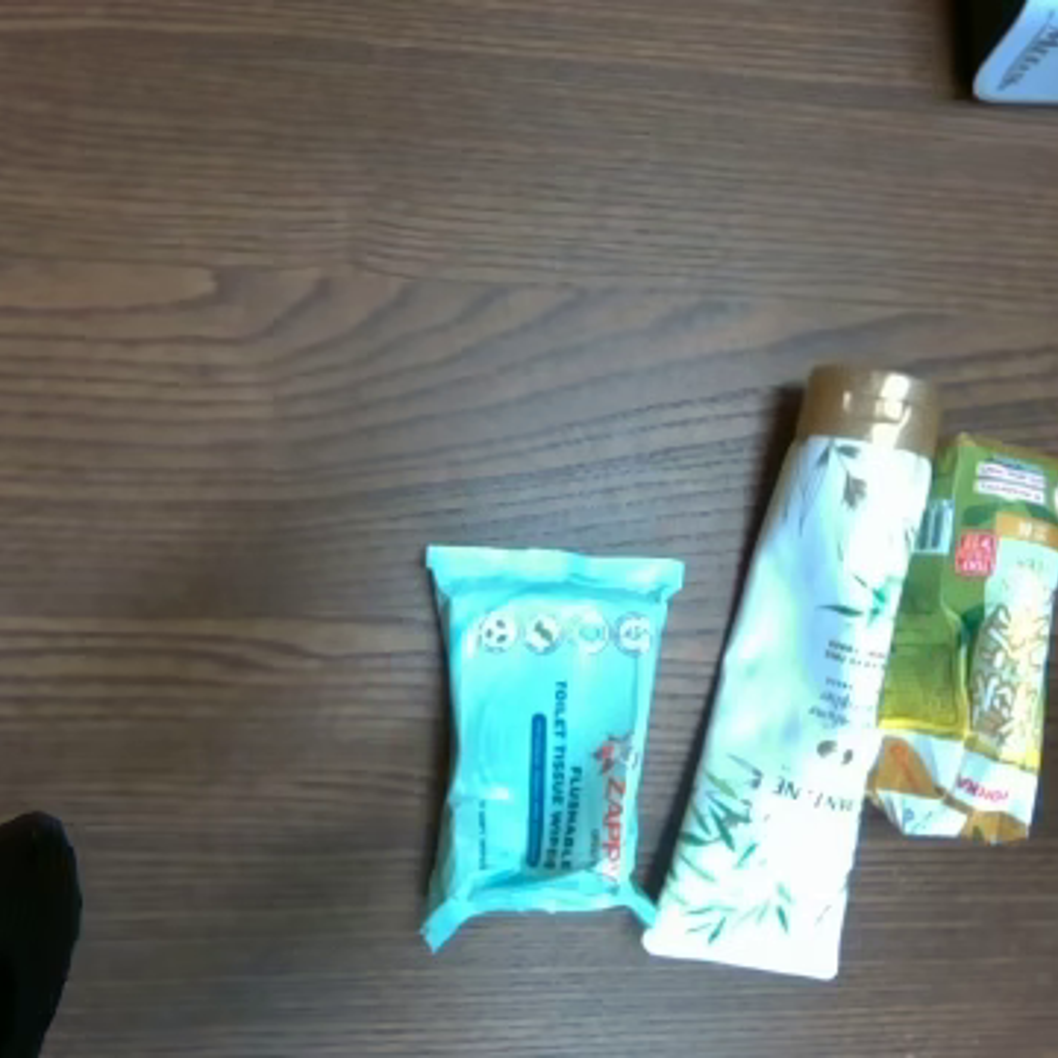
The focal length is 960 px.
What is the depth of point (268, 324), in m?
0.34
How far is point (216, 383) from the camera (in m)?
0.33
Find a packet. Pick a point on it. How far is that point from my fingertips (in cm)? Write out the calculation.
Where the fingertips would meet: at (551, 870), depth ≈ 9.5 cm
Packet: at (551, 615), depth ≈ 31.7 cm
Ahead = object depth - fingertip depth = 31.7 - 9.5 = 22.2 cm
Right of the fingertips ≈ -0.3 cm
Down from the fingertips ≈ -0.6 cm
Total distance = √(ahead² + right² + down²) = √(22.2² + (-0.3)² + (-0.6)²) = 22.2 cm
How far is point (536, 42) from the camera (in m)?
0.36
